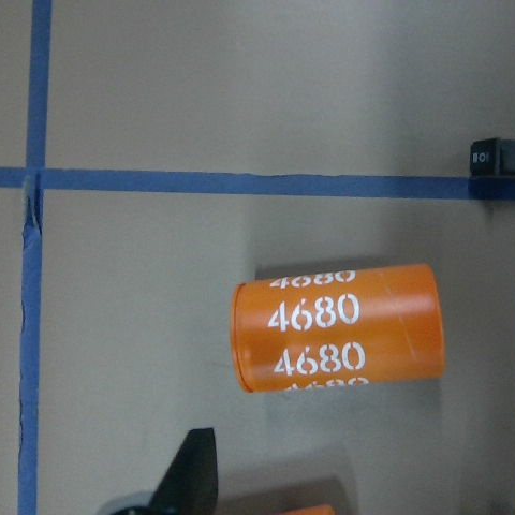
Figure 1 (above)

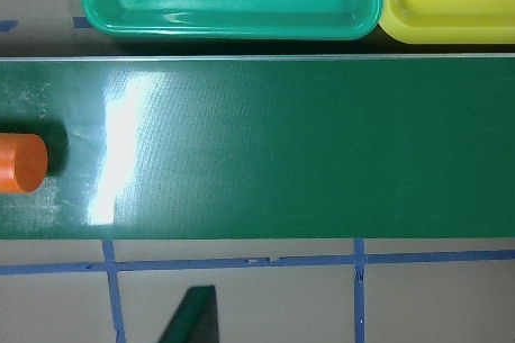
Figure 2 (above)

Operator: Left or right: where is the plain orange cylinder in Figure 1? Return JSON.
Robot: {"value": "right"}
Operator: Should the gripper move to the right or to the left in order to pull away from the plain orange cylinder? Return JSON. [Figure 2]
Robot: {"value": "right"}
